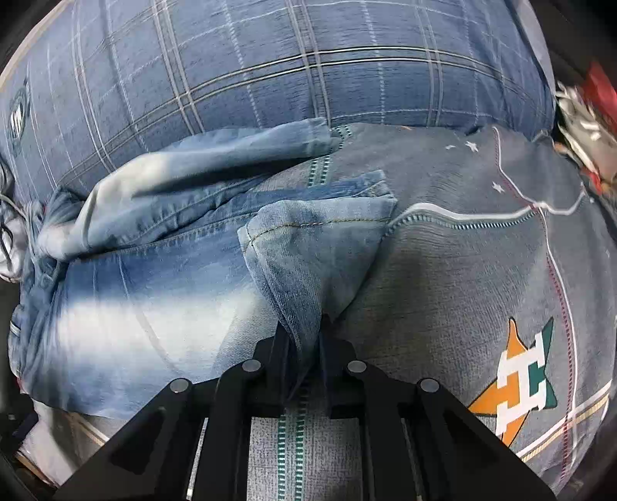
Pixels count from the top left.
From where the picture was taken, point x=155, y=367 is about 12.3 cm away.
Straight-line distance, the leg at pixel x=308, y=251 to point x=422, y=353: 8.3 cm.
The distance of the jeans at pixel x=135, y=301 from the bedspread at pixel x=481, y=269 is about 25.9 cm.
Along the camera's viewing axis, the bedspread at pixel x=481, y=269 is 13.3 cm out.
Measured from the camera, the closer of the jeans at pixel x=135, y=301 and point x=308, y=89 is the jeans at pixel x=135, y=301.
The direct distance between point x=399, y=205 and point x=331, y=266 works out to 9.1 cm.
